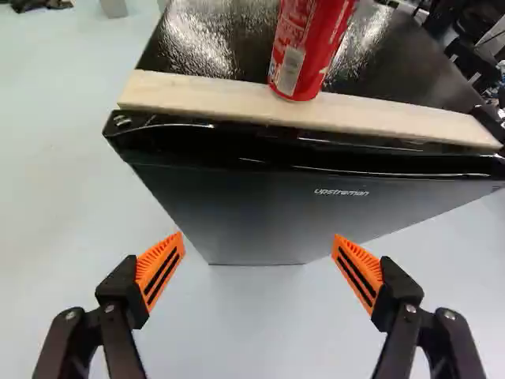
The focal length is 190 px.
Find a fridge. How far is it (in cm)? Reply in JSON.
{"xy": [245, 198], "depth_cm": 24.9}
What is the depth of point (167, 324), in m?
0.744
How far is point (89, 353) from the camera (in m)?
0.098
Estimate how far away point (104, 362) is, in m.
0.652
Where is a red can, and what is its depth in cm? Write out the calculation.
Location: (312, 47)
Edge pixels: (274, 42), (335, 52)
Size in the image = sqrt((335 - 274)^2 + (52 - 42)^2) = 62 px
Physical size ≈ 5.4 cm
Distance from the camera = focal length * physical size / size in the image = 190 * 5.4 / 62 = 16.5 cm
